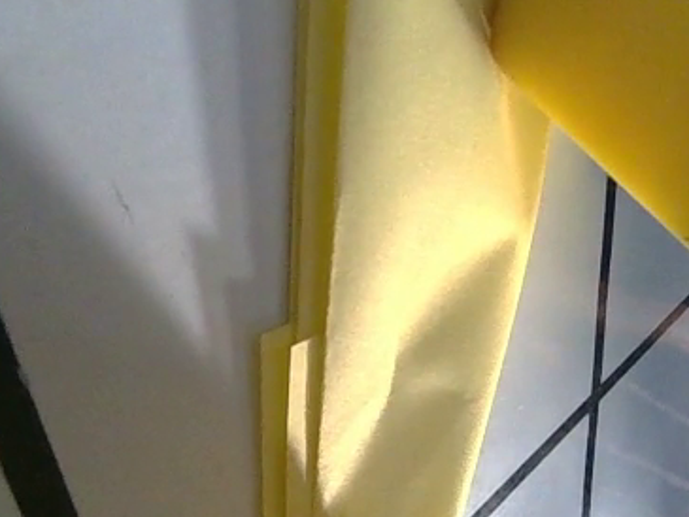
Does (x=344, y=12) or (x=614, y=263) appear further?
(x=614, y=263)

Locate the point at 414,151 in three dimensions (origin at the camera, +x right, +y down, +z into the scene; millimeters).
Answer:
(8, -11, 81)

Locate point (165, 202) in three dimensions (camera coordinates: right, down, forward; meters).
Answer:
(-0.015, -0.004, 0.062)

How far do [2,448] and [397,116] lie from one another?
4.8 centimetres

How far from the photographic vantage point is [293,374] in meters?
0.077

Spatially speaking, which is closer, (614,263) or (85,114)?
(85,114)

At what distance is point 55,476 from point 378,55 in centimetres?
4.8

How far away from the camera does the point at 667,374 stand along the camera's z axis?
17.5 cm

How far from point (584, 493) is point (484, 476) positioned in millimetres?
49

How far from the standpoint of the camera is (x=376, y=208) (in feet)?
0.260

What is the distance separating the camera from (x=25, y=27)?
2.03 inches

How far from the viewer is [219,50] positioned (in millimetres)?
63

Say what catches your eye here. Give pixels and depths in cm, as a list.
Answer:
- paper (408,246): 8.5 cm

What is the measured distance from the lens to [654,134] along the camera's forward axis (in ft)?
0.241

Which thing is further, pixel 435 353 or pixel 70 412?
pixel 435 353

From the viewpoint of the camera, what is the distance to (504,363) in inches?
4.41

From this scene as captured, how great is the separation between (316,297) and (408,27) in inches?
1.11

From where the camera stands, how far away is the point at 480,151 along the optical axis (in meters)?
0.090
